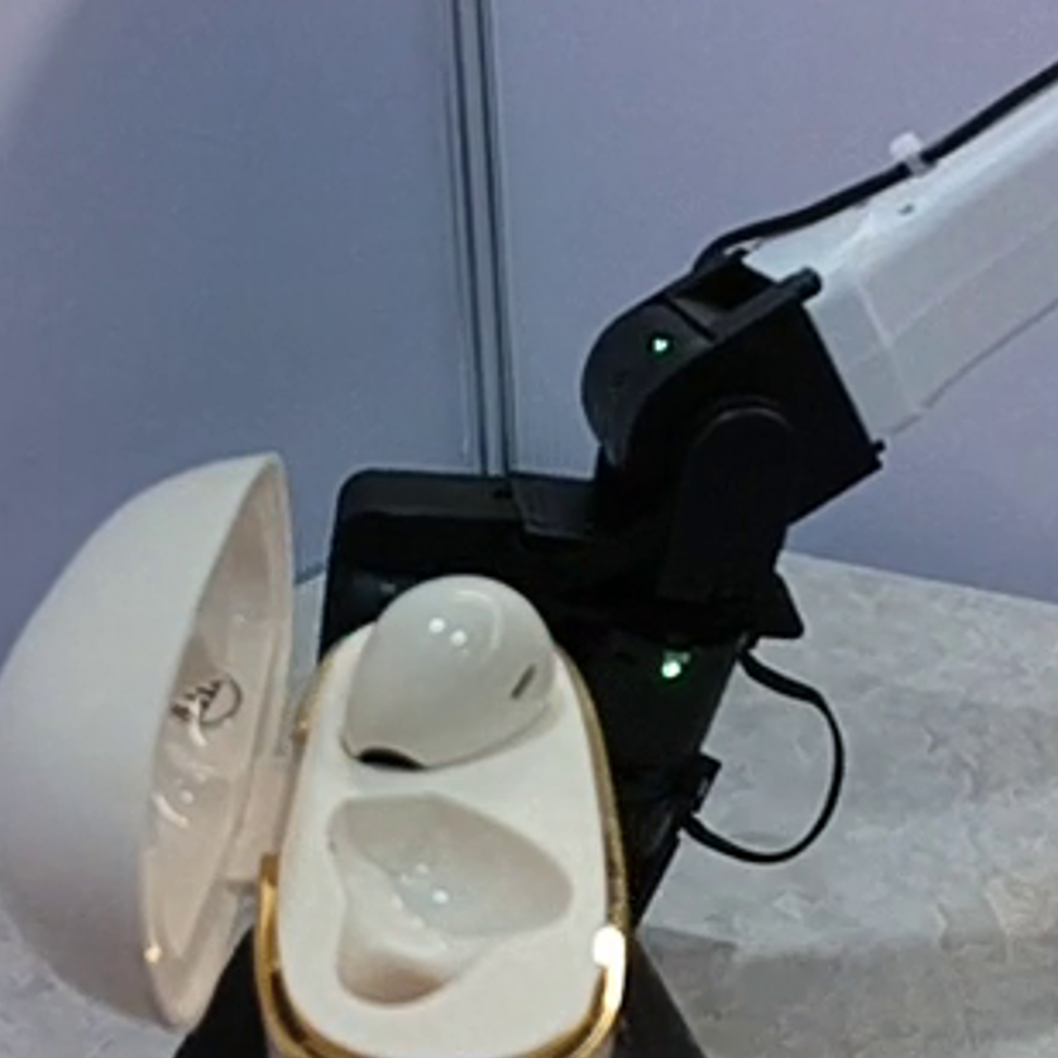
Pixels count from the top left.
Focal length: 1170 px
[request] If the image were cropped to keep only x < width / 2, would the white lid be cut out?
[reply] no
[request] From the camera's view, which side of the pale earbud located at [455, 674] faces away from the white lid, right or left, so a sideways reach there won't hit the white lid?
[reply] right
